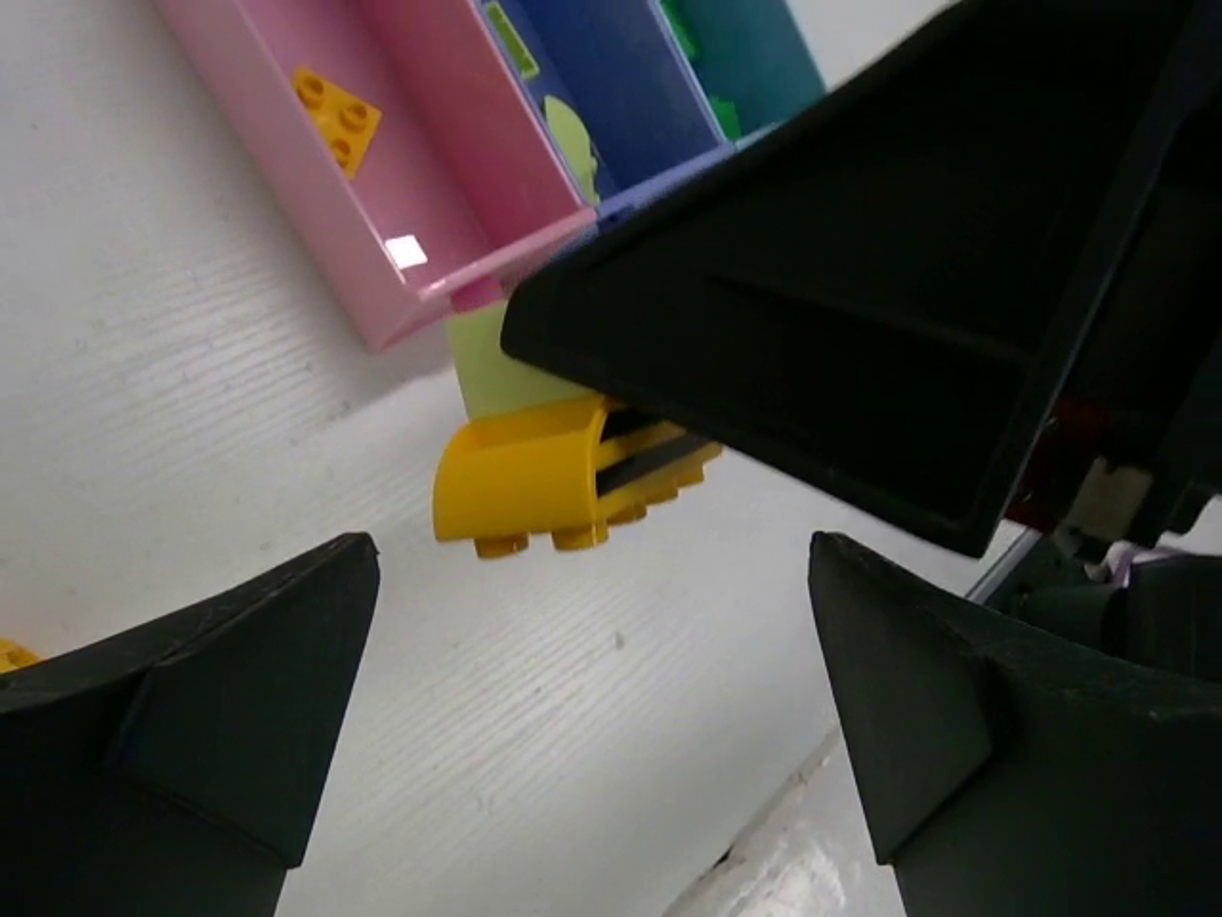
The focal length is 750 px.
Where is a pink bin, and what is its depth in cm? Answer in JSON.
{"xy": [461, 182], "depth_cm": 31.1}
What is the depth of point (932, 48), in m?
0.09
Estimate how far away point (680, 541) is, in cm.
35.3
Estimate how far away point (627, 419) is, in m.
0.13
